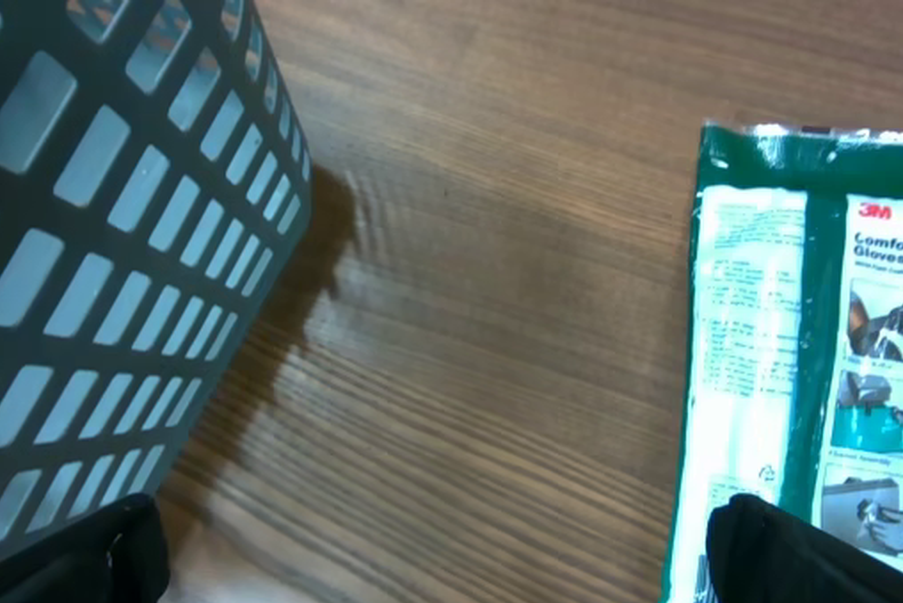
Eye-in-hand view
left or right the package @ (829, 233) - Right.
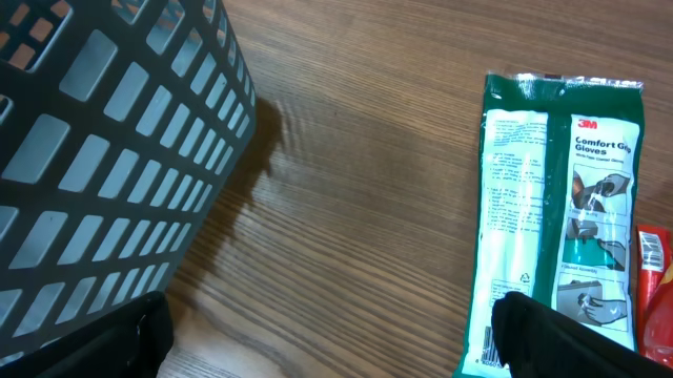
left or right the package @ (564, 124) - Right.
